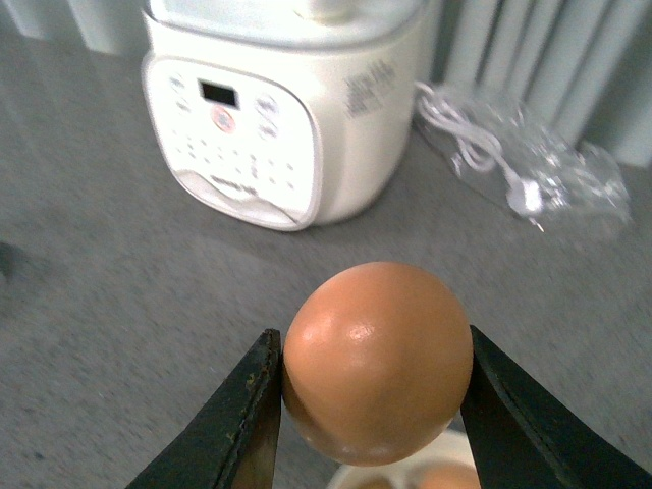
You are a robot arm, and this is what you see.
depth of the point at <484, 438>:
3.2 inches
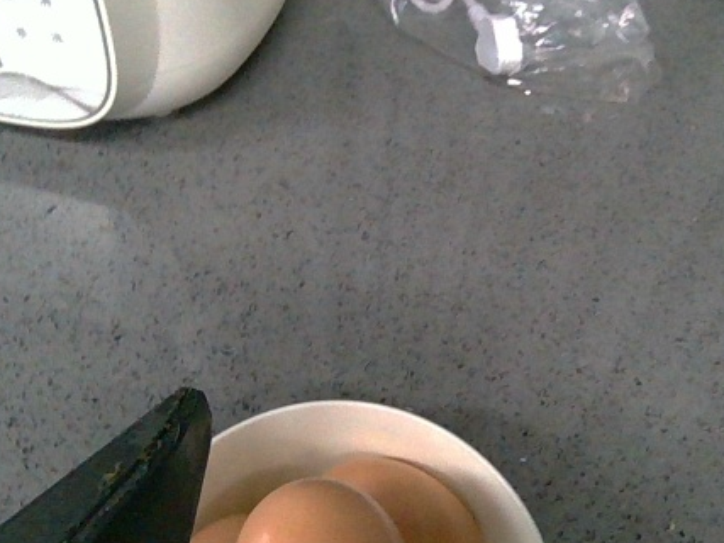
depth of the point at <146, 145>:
14.1 inches
